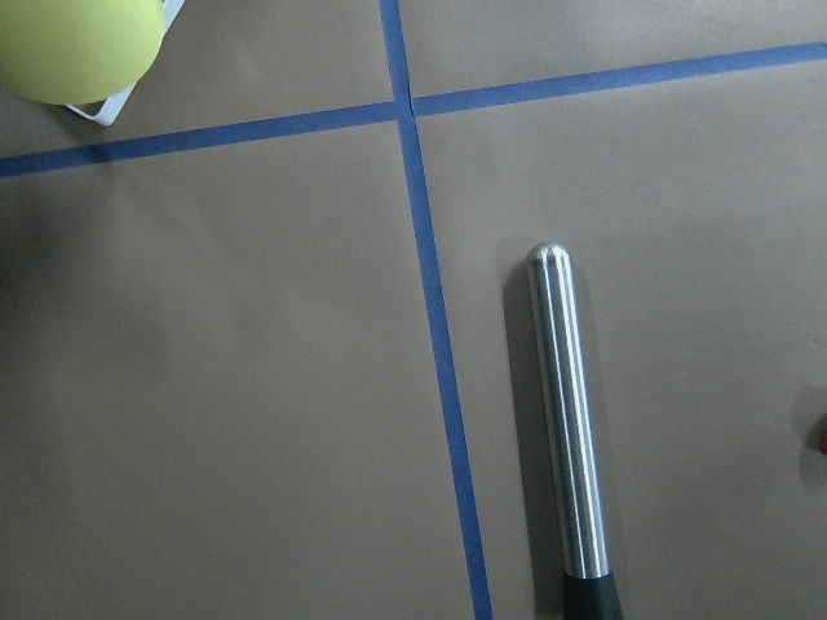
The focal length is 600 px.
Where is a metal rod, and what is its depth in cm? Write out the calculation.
Pixel: (578, 506)
Endpoints: (546, 246), (588, 578)
Apparent span = √((588 − 546)² + (578 − 246)²) = 335 px
Actual span ≈ 17.3 cm
Depth = focal length × actual span / apparent span = 600 × 17.3 / 335 = 31.0 cm
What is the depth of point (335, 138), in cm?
31.5
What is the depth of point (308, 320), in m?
0.32
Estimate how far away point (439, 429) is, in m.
0.32
